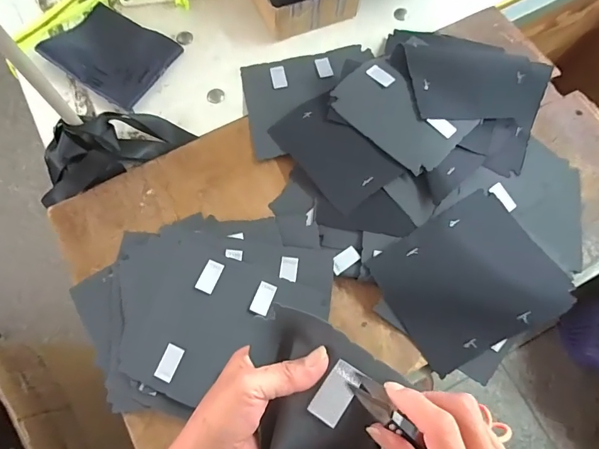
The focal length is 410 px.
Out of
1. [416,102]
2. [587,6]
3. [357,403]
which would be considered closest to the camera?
[357,403]

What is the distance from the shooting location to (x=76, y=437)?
0.727 meters

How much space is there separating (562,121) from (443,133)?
0.213 metres

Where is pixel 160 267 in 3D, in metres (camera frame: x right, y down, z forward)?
(-0.165, 0.051, 0.482)

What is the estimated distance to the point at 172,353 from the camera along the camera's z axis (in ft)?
1.495

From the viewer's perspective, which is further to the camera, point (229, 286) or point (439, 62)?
point (439, 62)

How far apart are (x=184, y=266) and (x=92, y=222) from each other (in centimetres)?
14.8

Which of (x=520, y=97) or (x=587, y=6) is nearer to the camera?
(x=520, y=97)

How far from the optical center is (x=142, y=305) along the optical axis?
47.4 centimetres

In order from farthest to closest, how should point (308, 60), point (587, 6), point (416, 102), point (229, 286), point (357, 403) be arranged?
point (587, 6), point (308, 60), point (416, 102), point (229, 286), point (357, 403)

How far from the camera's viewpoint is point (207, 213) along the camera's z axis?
52.7 centimetres

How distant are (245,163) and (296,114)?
0.099 metres

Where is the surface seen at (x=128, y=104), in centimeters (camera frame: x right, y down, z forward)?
(-24.3, -17.1, 57.8)

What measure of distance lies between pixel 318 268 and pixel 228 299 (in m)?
0.112

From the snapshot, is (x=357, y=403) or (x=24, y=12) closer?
(x=357, y=403)

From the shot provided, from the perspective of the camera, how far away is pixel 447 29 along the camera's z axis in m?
0.638

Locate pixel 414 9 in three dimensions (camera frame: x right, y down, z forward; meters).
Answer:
(0.186, -0.348, 0.656)

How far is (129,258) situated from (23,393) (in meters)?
0.397

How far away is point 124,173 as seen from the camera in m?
0.546

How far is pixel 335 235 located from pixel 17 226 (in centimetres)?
136.3

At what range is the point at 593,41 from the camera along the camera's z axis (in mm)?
992

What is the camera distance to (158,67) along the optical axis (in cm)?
59.4

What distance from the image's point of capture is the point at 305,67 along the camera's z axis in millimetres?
605
